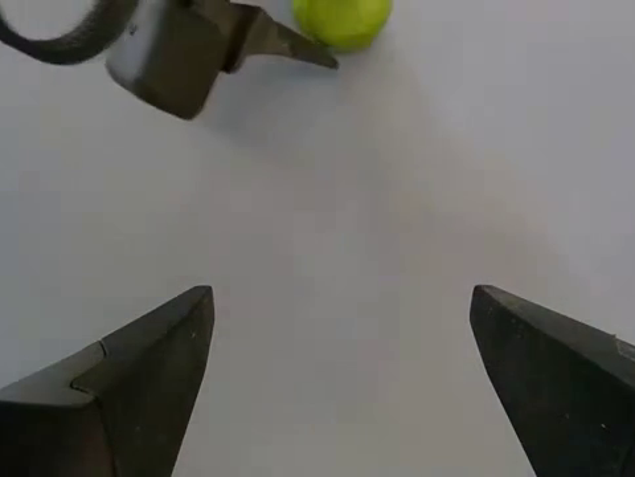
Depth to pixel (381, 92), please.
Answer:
Its depth is about 26.0 cm.
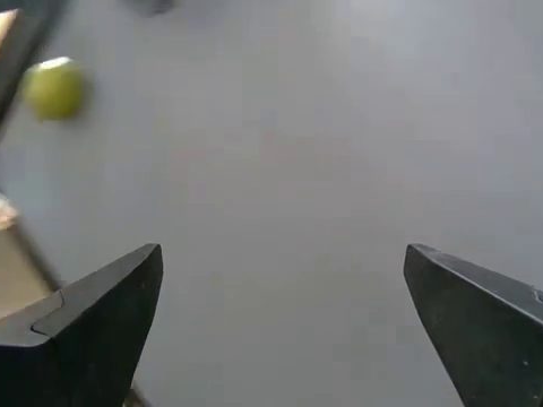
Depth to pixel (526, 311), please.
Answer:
Its depth is about 6.8 cm.
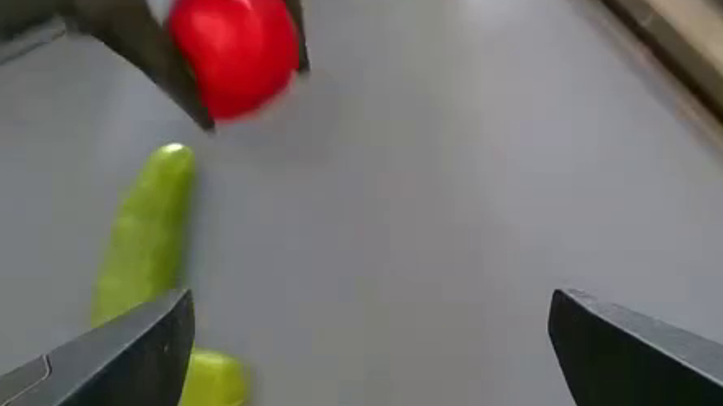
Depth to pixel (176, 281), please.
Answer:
Its depth is about 33.4 cm.
